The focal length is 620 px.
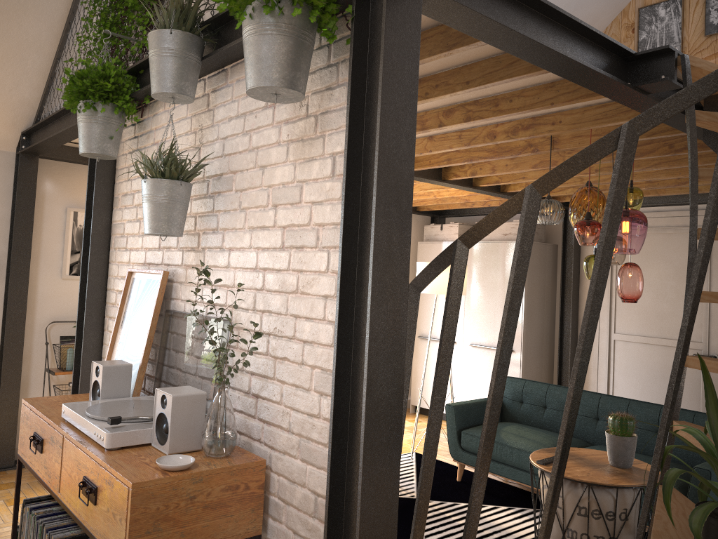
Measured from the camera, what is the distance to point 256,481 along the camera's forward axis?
1.94m

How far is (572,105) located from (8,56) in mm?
3647

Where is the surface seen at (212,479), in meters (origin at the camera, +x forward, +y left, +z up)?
(1.84, 0.44, -0.70)

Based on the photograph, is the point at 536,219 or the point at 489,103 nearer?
the point at 536,219

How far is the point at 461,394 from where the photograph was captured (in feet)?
22.0

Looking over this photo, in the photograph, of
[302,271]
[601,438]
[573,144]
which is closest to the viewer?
[302,271]

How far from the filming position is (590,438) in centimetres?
458

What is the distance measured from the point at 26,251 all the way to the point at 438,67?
3547mm

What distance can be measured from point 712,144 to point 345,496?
223cm

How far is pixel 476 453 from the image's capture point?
15.4ft

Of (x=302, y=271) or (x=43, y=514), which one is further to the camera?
(x=43, y=514)

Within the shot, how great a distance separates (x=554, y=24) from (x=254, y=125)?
3.69ft

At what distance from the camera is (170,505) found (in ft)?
5.77

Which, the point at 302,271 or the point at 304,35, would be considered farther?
the point at 302,271

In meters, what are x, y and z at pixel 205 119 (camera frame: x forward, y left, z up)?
(2.54, 0.63, 0.50)

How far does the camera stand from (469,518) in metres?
1.59

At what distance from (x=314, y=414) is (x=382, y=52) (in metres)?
1.04

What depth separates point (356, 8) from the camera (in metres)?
1.69

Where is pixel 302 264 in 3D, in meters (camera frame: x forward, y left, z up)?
(1.94, 0.18, -0.07)

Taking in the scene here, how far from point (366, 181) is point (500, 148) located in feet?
8.55

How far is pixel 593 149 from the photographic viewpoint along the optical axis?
1.45m

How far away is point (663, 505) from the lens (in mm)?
1963

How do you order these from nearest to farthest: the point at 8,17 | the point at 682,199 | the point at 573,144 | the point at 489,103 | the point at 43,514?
1. the point at 43,514
2. the point at 489,103
3. the point at 573,144
4. the point at 8,17
5. the point at 682,199
